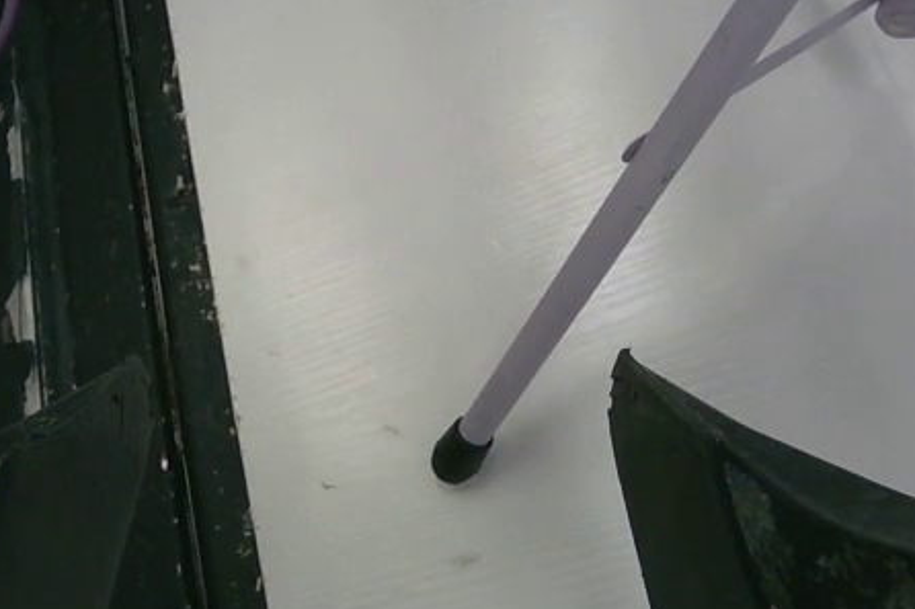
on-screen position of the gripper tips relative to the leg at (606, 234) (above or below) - Below.
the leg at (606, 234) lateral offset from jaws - Right: 3 inches.
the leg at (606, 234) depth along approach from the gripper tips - 3 inches.
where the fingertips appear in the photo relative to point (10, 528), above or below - Above.
